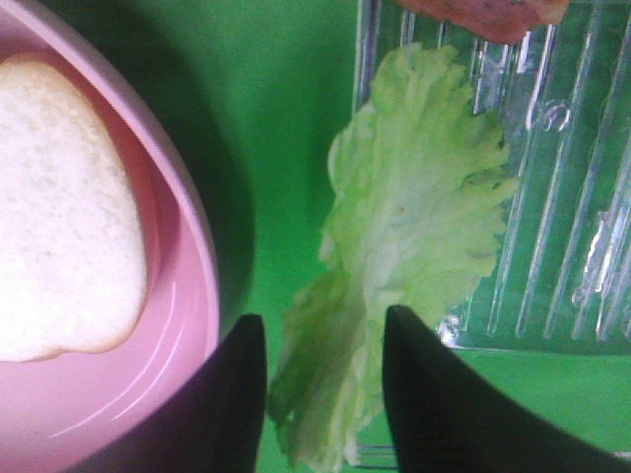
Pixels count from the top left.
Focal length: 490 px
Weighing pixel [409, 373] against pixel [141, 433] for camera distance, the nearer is pixel [141, 433].
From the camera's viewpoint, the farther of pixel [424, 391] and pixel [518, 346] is pixel [518, 346].
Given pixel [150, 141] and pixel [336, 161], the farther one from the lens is pixel [150, 141].
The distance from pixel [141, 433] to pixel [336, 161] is 0.057 metres.
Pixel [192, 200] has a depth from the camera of 0.138 metres.
